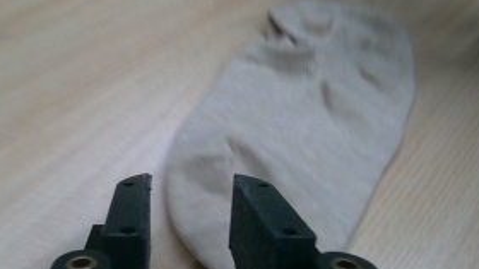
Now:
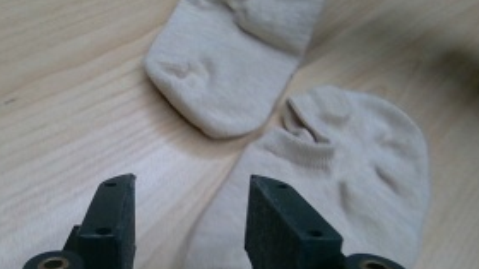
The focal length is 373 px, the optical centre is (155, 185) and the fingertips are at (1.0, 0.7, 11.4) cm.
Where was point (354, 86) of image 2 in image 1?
out of view
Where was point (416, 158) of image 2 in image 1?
[401, 60]
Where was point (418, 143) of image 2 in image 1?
[403, 46]
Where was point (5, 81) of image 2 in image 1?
out of view
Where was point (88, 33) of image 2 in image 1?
out of view
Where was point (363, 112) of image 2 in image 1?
[347, 20]
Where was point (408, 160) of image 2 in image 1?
[392, 61]
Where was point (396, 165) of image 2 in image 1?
[379, 65]
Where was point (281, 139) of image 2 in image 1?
[262, 48]
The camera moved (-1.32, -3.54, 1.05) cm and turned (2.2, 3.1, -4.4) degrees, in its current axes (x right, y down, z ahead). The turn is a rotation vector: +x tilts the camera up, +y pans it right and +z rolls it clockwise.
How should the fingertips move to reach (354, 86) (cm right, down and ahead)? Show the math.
Match in image 1: out of view, so can't triangulate
Depth by eye ~ 22.6 cm
Right of the camera = (x - centre x) * depth / focal length = (354 - 155) * 22.6 / 373 = 12.1 cm
Down from the camera = (y - centre y) * depth / focal length = (86 - 185) * 22.6 / 373 = -6.0 cm
Offset = (right, down, depth) - fingertips = (12.1, -6.0, 22.6) - (1.0, 0.7, 11.4) = (11.1, -6.7, 11.2) cm
Would the fingertips close on that exact spot? no
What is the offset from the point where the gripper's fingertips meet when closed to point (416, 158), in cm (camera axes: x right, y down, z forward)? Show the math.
Match in image 1: (401, 60)
Lens distortion: small
Corrected for the turn = (401, 60) rotated by (-2.2, -3.1, 4.4) degrees = (378, 97)
Shift in y = 97 - 158 = -61 px
Pixels from centre = 97 - 185 = -88 px
Depth = (focal length * move down - pixels from centre * move ahead) / shift = (373 * (-3.54) - (-88) * 1.05) / (-61) = (-1320.42 - (-92.4)) / (-61) = -1228.02 / (-61) = 20.1 cm
Right of the camera ~ 14.2 cm
Down from the camera ~ -1.5 cm
Offset = (right, down, depth) - fingertips = (14.2, -1.5, 20.1) - (1.0, 0.7, 11.4) = (13.2, -2.2, 8.7) cm
Would the fingertips close on that exact spot? no
